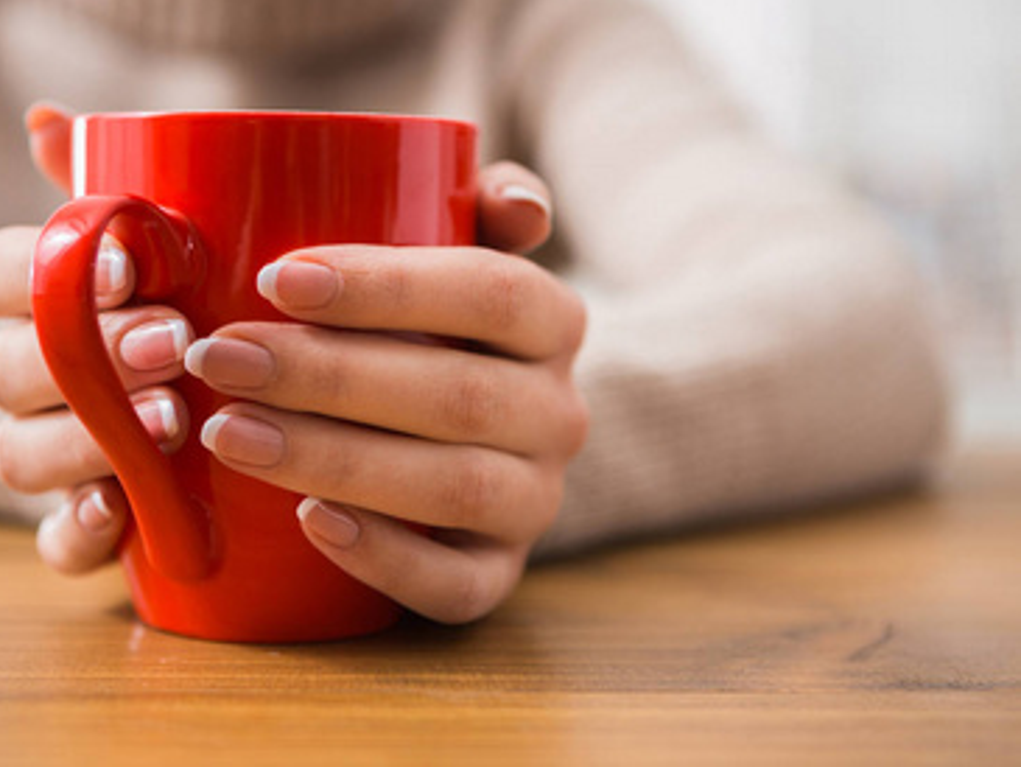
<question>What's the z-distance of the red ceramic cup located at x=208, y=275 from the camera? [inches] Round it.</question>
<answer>15 inches.</answer>
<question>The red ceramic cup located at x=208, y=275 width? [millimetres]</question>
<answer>92 millimetres.</answer>
